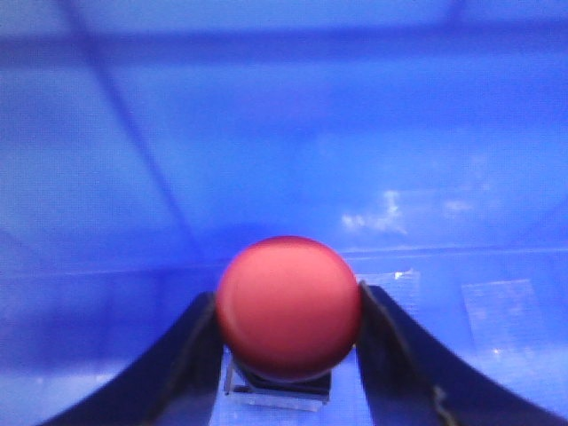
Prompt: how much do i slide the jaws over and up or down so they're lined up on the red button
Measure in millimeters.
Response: 1 to the left, then 14 up

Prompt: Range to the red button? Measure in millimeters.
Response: 102

